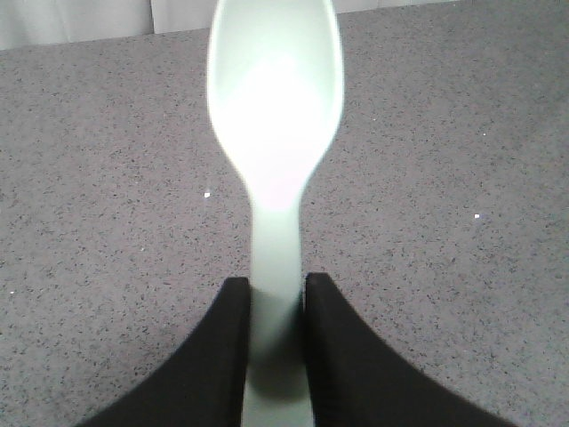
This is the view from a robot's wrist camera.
What's the z-distance of point (133, 135) from the camera? No need to be exact. About 497 mm.
Point (283, 127) is how far from the camera? No need to be exact. About 148 mm.
Depth estimate for point (38, 241), please. No need to be exact. About 421 mm.
How far from the camera would you say point (53, 147) is? No need to be exact. About 479 mm.
